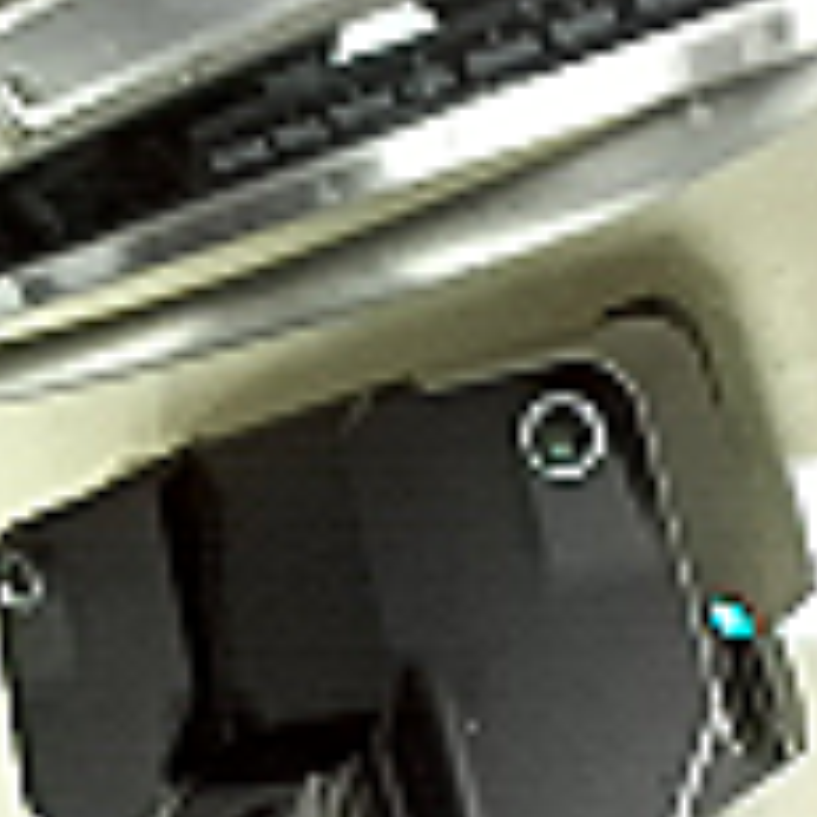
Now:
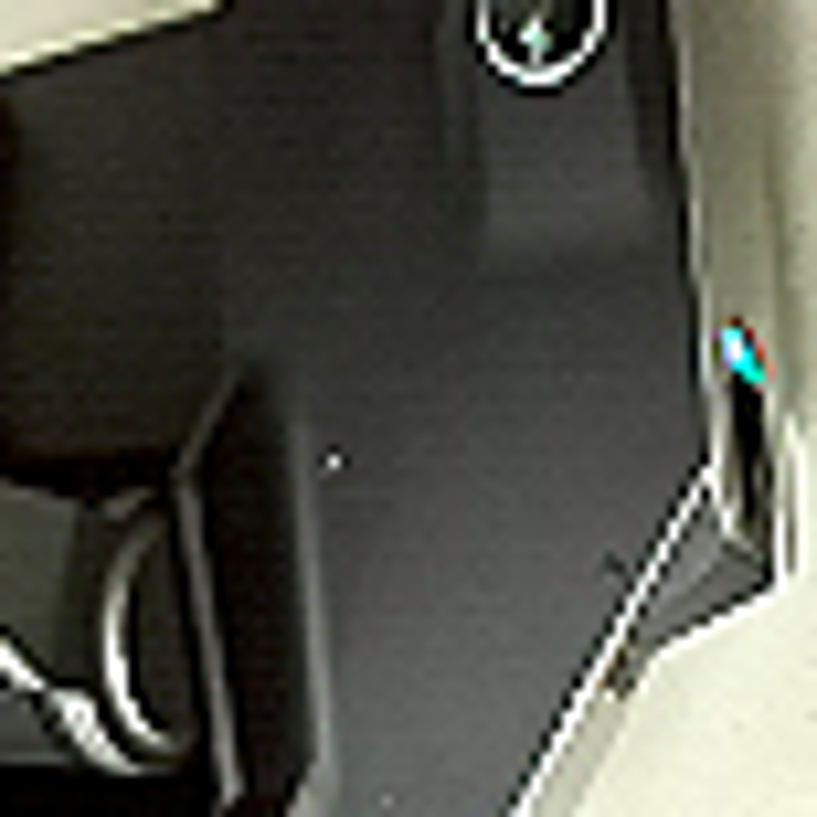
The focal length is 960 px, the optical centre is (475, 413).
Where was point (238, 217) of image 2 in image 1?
[386, 567]
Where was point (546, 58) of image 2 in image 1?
[568, 462]
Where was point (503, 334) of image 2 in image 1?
[570, 634]
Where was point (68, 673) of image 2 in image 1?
out of view
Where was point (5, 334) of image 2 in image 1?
[230, 639]
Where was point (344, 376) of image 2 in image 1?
[471, 668]
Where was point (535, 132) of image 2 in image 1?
[569, 506]
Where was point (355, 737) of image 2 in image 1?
out of view
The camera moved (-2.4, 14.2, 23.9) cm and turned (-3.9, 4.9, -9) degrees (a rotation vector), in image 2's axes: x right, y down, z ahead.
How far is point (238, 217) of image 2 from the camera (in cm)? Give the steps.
Same point in image 1: (386, 567)
Lens distortion: small
Without the rotation = (386, 567) rotated by (3.9, -4.9, 9) degrees = (286, 480)
Disparity in y = 480 - 217 = 263 px
Pixels from centre = 480 - 413 = 67 px
Depth = (focal length * move down - pixels from centre * move ahead) / disparity = (960 * 14.2 - 67 * 23.9) / 263 = (13632 - 1601.3) / 263 = 12030.7 / 263 = 45.7 cm
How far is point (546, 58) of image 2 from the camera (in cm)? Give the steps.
Same point in image 1: (568, 462)
Lens distortion: small
Without the rotation = (568, 462) rotated by (3.9, -4.9, 9) degrees = (482, 404)
Disparity in y = 404 - 58 = 346 px
Pixels from centre = 404 - 413 = -9 px
Depth = (focal length * move down - pixels from centre * move ahead) / disparity = (960 * 14.2 - (-9) * 23.9) / 346 = (13632 - (-215.1)) / 346 = 13847.1 / 346 = 40.0 cm
